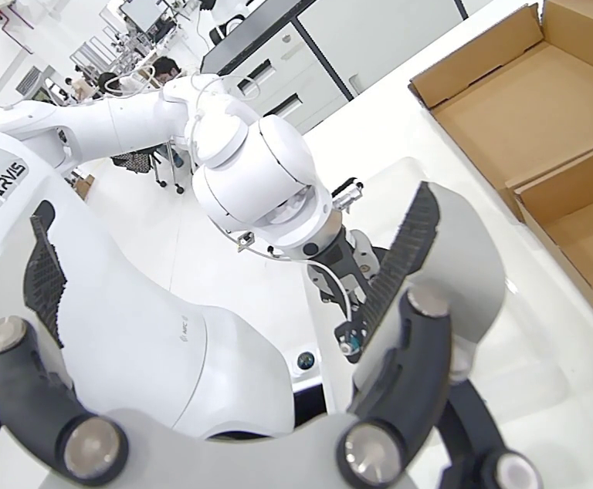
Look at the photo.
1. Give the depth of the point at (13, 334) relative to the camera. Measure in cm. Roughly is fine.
Estimated at 7 cm.
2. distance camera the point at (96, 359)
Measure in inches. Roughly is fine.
Looks like 15 in.
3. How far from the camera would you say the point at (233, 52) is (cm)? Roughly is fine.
The point at (233, 52) sits about 96 cm away.
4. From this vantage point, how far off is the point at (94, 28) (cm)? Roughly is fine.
The point at (94, 28) sits about 481 cm away.
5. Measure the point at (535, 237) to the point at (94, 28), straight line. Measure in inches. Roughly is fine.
~250 in
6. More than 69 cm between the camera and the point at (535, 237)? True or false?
False
